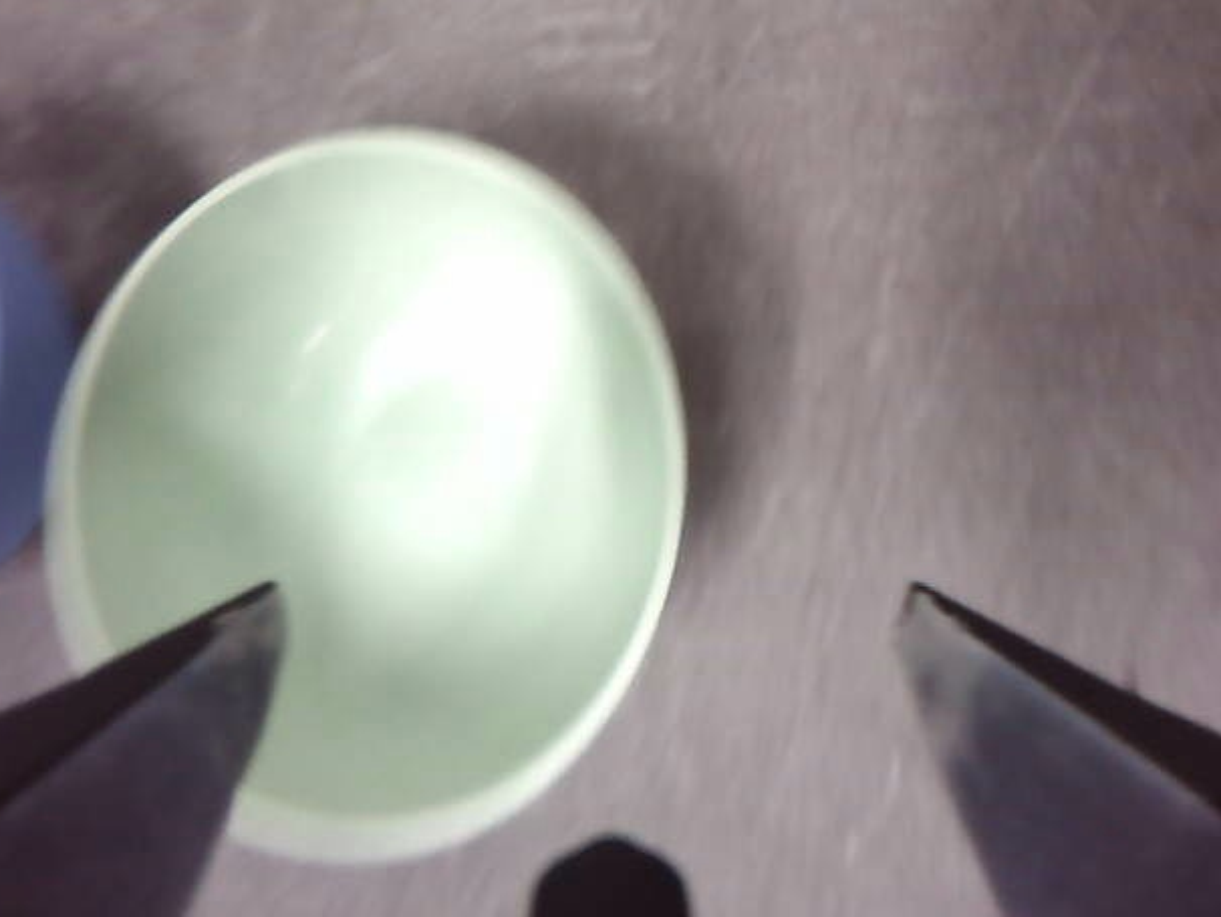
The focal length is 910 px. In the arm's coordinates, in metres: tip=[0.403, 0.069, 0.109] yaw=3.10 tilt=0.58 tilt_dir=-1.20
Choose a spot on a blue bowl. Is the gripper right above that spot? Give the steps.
Blue bowl: at (5, 337)
Where the gripper would land: (702, 616)
Gap right in the picture ≈ -0.156 m
Gap up in the picture ≈ 0.064 m
Picture right, in the arm's axes = (cos(yaw), sin(yaw)) = (cos(3.10), sin(3.10)) = (-0.999, 0.042)
Picture up, in the arm's axes = (-sin(yaw), cos(yaw)) = (-0.042, -0.999)
Move = gap right * picture right + gap up * picture up = -0.156 * (-0.999, 0.042) + 0.064 * (-0.042, -0.999) = (0.153, -0.070) m
New position = tip + move = (0.403, 0.069) + (0.153, -0.070) = (0.556, -0.001) m
Length of the move = sqrt(0.153^2 + (-0.070)^2) = 0.168 m
Lined up (within 0.02 m)? 0.168 >= 0.02, so no
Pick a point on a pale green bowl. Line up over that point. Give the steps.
Pale green bowl: at (375, 387)
Where the gripper would land: (702, 616)
Gap right in the picture ≈ -0.076 m
Gap up in the picture ≈ 0.055 m
Picture right, in the arm's axes = (cos(yaw), sin(yaw)) = (cos(3.10), sin(3.10)) = (-0.999, 0.042)
Picture up, in the arm's axes = (-sin(yaw), cos(yaw)) = (-0.042, -0.999)
Move = gap right * picture right + gap up * picture up = -0.076 * (-0.999, 0.042) + 0.055 * (-0.042, -0.999) = (0.074, -0.058) m
New position = tip + move = (0.403, 0.069) + (0.074, -0.058) = (0.477, 0.011) m
Length of the move = sqrt(0.074^2 + (-0.058)^2) = 0.094 m
Lined up already (within 0.02 m)? 0.094 >= 0.02, so no
